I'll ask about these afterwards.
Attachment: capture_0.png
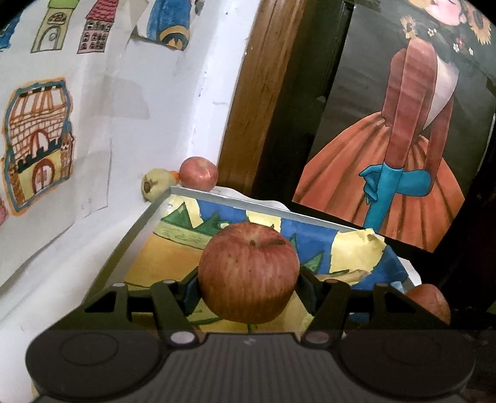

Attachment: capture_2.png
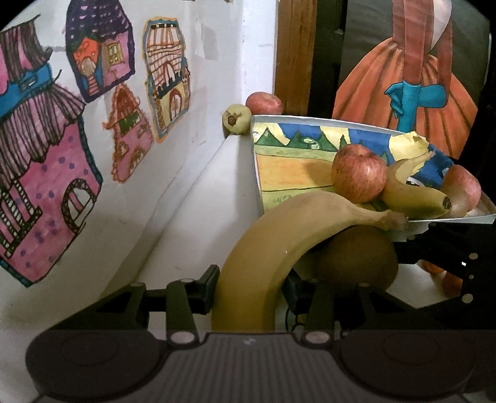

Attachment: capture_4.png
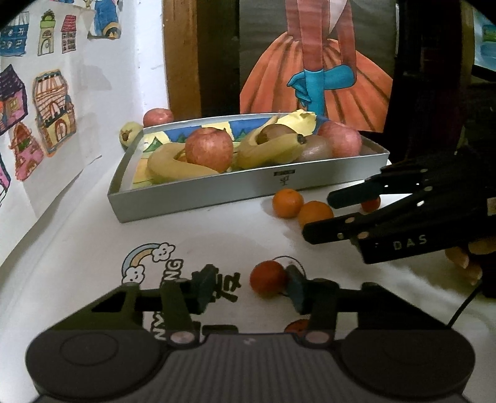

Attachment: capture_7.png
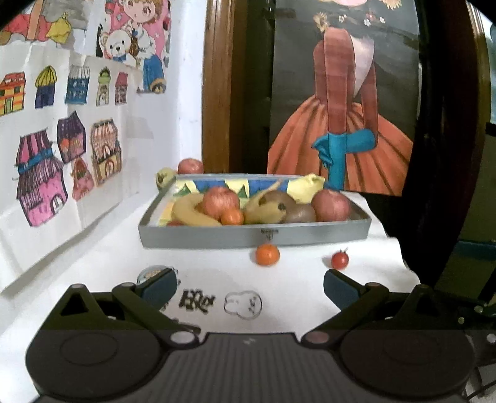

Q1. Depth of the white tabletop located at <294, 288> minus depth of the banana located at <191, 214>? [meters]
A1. About -0.096 meters

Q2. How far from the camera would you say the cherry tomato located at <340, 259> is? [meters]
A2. About 0.278 meters

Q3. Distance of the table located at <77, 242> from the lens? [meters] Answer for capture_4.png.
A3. About 0.191 meters

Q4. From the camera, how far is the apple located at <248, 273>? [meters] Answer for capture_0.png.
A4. About 0.111 meters

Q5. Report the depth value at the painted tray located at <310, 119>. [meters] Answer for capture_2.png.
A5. About 0.360 meters

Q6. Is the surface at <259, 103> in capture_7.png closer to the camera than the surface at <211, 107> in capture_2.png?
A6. No

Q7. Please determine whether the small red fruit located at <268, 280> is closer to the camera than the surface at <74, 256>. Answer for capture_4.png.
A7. Yes

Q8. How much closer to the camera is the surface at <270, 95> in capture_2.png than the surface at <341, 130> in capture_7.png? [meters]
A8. 0.360 meters

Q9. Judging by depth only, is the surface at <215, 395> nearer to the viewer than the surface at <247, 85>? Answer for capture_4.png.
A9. Yes

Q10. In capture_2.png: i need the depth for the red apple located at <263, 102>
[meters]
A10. About 0.384 meters

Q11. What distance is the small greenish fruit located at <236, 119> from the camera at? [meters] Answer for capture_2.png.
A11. About 0.339 meters

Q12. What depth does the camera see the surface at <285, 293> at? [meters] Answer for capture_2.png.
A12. About 0.119 meters

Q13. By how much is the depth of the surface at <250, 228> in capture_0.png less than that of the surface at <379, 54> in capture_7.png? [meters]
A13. 0.463 meters

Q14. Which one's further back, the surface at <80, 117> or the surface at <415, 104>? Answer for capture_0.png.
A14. The surface at <415, 104>

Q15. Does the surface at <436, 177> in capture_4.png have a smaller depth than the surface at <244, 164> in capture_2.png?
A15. Yes

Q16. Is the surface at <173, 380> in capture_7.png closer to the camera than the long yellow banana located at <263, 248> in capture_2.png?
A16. Yes

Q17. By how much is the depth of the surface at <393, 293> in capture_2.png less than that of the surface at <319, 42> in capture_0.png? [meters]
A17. 0.292 meters

